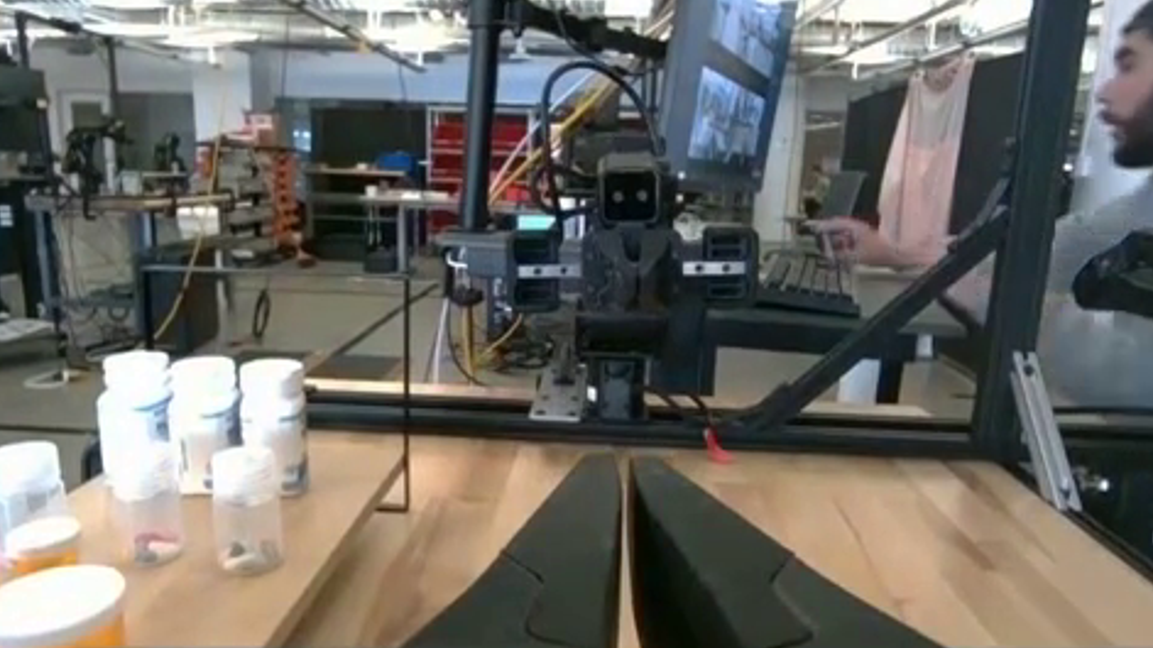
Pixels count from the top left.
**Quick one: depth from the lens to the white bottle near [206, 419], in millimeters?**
Looks like 487 millimeters.

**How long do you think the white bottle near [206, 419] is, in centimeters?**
Probably 9 centimeters.

